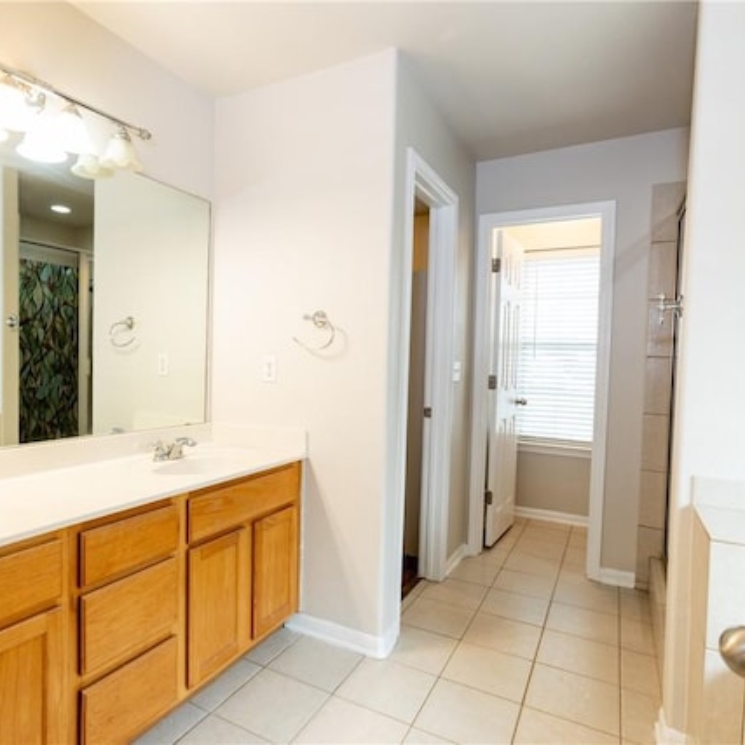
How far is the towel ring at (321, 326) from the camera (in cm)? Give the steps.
Opposite edges: (325, 311), (308, 350)
Actual span ~ 18.7 cm
Span in the image = sqrt((325 - 308)**2 + (350 - 311)**2) = 43 px
Focal length ~ 510 px
Depth = focal length * actual span / span in the image = 510 * 18.7 / 43 = 221.8 cm
